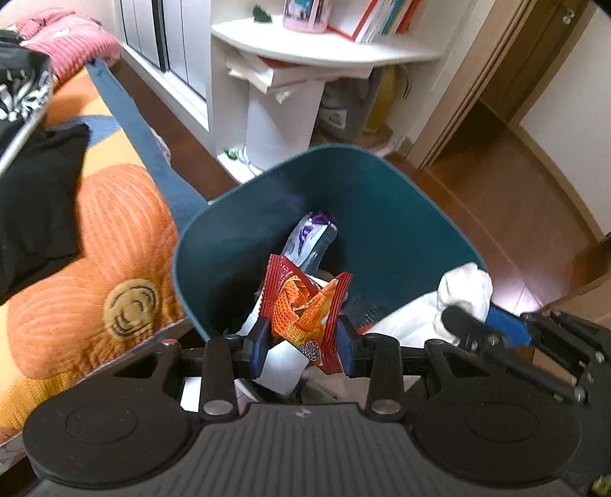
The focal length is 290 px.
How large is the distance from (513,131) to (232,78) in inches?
66.61

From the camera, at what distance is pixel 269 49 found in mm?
392

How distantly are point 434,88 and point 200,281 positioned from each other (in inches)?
32.58

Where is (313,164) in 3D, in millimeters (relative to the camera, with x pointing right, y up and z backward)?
(10, 88, -265)

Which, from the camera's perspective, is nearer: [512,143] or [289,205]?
[289,205]

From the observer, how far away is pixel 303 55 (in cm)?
39.7

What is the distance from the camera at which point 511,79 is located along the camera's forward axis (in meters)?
1.121

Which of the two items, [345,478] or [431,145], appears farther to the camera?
[431,145]

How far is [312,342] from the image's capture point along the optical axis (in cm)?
13.8

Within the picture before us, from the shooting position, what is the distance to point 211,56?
0.487 metres

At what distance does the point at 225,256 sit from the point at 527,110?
190.1cm

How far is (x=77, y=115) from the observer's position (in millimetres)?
291

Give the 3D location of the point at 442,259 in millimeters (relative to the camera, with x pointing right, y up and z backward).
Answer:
(140, -3, -264)

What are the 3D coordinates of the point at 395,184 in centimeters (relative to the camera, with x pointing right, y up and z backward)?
(9.0, 7.0, -26.3)

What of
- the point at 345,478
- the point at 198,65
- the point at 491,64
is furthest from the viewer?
the point at 198,65

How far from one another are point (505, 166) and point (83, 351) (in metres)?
1.571

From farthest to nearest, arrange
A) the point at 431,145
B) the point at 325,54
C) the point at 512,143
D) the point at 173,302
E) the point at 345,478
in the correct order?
the point at 512,143 → the point at 431,145 → the point at 325,54 → the point at 173,302 → the point at 345,478

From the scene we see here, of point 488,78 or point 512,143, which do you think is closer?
point 488,78

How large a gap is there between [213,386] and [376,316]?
34.5cm

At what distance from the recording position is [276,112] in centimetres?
58.7

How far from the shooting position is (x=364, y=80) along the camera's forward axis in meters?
0.612

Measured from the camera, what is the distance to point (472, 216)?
0.875 metres

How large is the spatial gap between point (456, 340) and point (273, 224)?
21.9 centimetres
